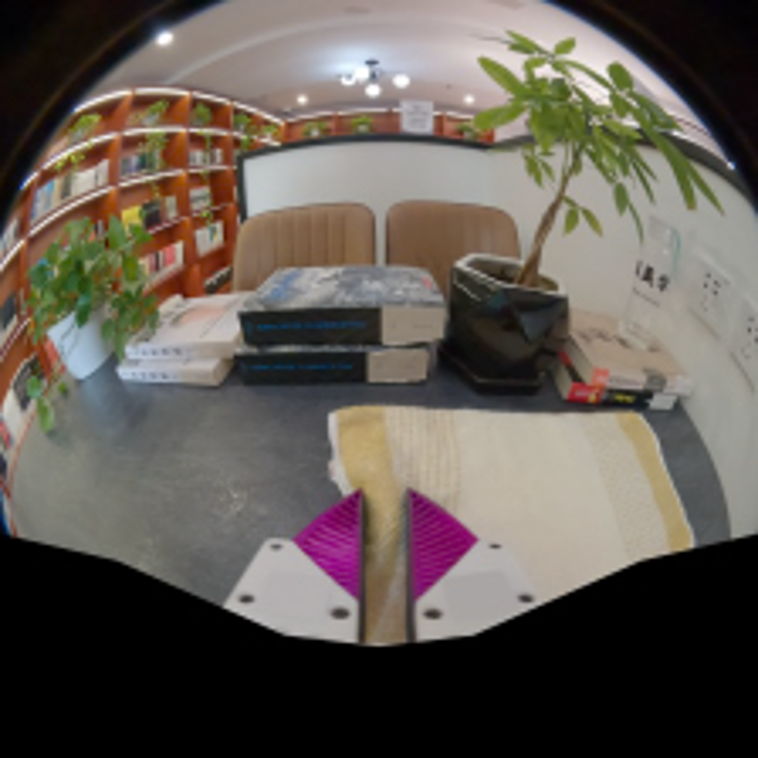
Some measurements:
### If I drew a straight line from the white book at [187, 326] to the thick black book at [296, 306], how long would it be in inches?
7.5 in.

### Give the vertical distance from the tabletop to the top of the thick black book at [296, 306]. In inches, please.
3.4 in.

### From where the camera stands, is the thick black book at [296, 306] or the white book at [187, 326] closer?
The thick black book.

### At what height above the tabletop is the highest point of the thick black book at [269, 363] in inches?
1.5 in.

